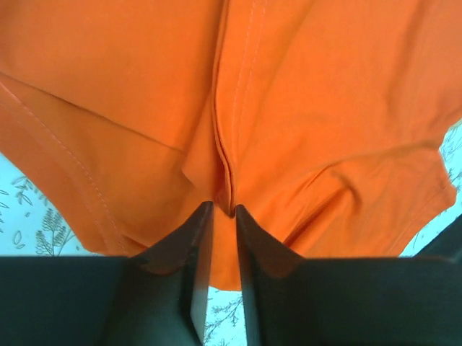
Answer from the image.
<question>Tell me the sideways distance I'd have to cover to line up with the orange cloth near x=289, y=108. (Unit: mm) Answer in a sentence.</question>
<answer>Compared with the fingertips, the orange cloth near x=289, y=108 sits off to the side by 42 mm right.</answer>
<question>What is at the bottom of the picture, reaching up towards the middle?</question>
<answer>It is a pair of dark gripper fingers.</answer>
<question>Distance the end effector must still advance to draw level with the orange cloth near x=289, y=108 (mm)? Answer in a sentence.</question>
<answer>Along the tool axis, the orange cloth near x=289, y=108 sits beyond the tool tip by 67 mm.</answer>
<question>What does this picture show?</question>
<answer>It shows a dark two-fingered gripper over a rumpled orange cloth lying on a pale, leaf-patterned surface.</answer>
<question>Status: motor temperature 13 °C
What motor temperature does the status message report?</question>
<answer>The reported motor temperature is 13 °C.</answer>
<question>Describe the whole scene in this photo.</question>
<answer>A bright orange cloth or garment with visible seams and folds is spread over a pale surface printed with a grey leafy pattern. Two dark gripper fingers reach in from the bottom of the view, with their tips over the fabric.</answer>
